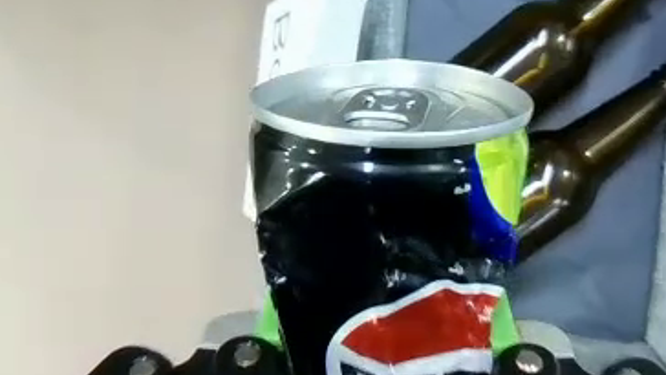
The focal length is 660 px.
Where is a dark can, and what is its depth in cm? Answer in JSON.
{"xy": [386, 161], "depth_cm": 10.1}
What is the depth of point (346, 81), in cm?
13.0
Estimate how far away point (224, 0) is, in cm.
42.3
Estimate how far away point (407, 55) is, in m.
0.39
